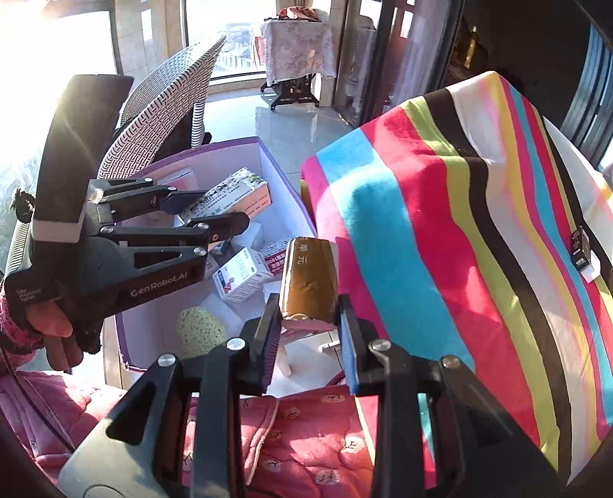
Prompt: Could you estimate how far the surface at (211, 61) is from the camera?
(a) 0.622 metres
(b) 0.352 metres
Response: (b) 0.352 metres

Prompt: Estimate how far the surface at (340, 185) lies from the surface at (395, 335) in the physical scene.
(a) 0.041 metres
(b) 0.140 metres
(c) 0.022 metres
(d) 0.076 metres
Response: (b) 0.140 metres

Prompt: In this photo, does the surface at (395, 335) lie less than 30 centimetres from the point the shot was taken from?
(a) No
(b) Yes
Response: (b) Yes

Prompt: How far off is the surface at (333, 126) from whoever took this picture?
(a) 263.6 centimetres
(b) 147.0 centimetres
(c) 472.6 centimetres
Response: (b) 147.0 centimetres

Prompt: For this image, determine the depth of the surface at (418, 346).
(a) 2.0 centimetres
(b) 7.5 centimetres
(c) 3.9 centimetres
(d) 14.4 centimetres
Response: (d) 14.4 centimetres

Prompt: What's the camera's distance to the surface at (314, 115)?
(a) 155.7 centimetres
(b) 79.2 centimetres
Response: (a) 155.7 centimetres

